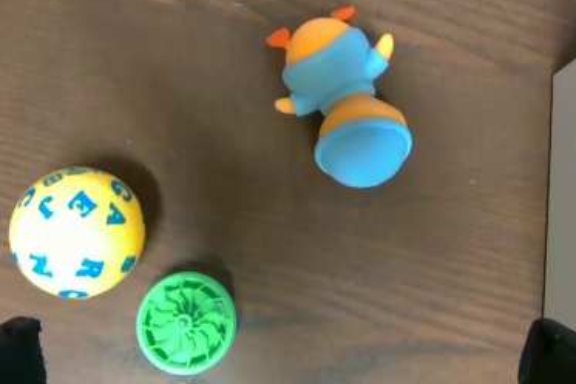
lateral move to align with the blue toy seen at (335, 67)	right by 3.4 cm
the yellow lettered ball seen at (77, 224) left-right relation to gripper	left
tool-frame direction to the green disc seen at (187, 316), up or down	down
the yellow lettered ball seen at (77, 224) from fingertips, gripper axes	left by 9.2 cm, then down by 5.3 cm, then forward by 12.7 cm
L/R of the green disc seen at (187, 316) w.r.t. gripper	left
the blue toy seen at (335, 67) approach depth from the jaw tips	21.0 cm
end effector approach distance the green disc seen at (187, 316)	12.8 cm
